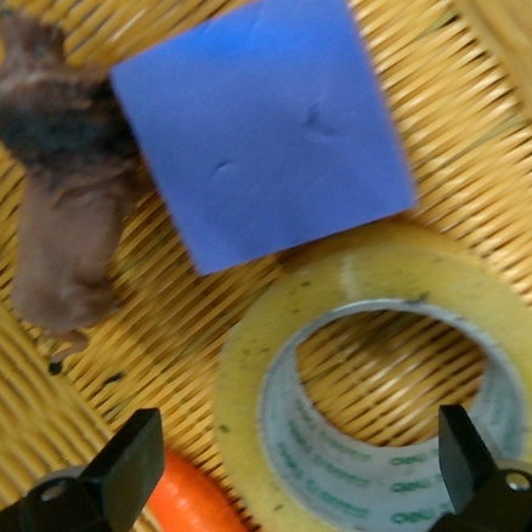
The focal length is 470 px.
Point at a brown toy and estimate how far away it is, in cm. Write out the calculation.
Position in the image: (58, 215)
Opposite edges: (49, 23), (88, 327)
Apparent size = √((88 - 49)² + (327 - 23)²) = 306 px
Physical size ≈ 9.1 cm
Distance from the camera = focal length · physical size / apparent size = 470 · 9.1 / 306 = 14.0 cm
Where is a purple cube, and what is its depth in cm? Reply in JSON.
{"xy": [259, 118], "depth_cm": 10.9}
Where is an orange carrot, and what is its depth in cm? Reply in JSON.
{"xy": [190, 503], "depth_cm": 18.7}
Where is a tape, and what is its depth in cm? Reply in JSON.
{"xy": [428, 278], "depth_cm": 12.6}
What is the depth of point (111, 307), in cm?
16.4
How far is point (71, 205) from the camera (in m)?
0.130
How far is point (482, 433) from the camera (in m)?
0.160
